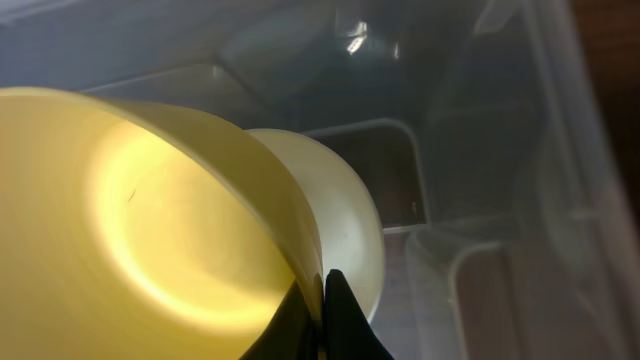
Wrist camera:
Of the surface at (x=565, y=57) and the surface at (x=47, y=274), the one in front from the camera's view is the surface at (x=47, y=274).
The 3D distance between the surface at (x=47, y=274) and the surface at (x=418, y=334) comes to 7.1 inches.
Of the two, the surface at (x=158, y=50) and the surface at (x=611, y=235), the one nearest the camera is the surface at (x=611, y=235).
A string stretched from the surface at (x=611, y=235) to the surface at (x=565, y=57) would measure 4.2 inches.
A string stretched from the surface at (x=158, y=50) to the surface at (x=549, y=205) would measure 11.5 inches.
The depth of the surface at (x=583, y=174) is 7.2 inches.
Measured from the camera, the surface at (x=418, y=334) is 7.3 inches away.
